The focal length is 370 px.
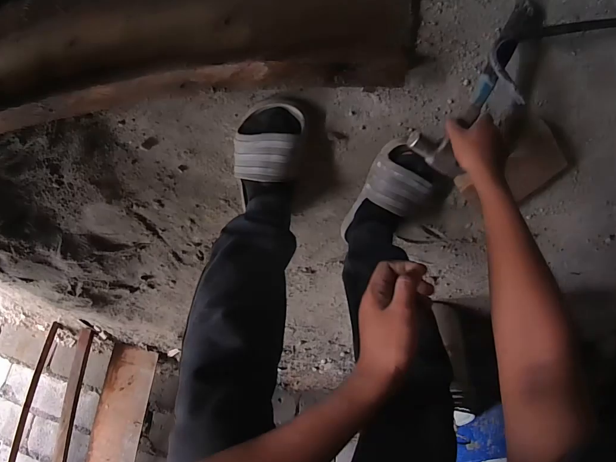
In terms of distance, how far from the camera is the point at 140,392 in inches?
48.63

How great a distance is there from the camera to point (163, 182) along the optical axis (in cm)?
72.3

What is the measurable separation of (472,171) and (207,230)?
60.2 centimetres

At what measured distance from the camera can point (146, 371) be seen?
1.301m

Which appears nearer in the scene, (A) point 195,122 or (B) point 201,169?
(A) point 195,122

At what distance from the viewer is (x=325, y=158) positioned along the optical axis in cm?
67.0

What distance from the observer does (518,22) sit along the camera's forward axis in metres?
0.413

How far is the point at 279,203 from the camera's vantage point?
2.011ft

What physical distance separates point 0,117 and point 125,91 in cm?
26.7

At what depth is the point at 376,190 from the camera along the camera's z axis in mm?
667

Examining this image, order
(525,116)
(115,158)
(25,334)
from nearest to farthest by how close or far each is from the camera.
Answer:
(525,116), (115,158), (25,334)

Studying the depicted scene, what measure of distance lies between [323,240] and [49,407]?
1467 millimetres

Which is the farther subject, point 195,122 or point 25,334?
point 25,334

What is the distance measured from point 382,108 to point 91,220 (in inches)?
27.71

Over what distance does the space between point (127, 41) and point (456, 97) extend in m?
0.535

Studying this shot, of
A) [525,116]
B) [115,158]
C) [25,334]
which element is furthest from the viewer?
[25,334]

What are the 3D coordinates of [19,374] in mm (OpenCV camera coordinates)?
(-1336, 694, 1227)

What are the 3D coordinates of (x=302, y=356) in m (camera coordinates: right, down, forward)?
(-0.014, 0.459, 1.286)

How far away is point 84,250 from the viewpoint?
2.702ft

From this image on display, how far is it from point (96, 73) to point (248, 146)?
29.1 cm

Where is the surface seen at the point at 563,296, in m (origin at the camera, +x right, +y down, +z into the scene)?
(0.267, 0.067, 0.306)

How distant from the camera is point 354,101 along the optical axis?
23.16 inches
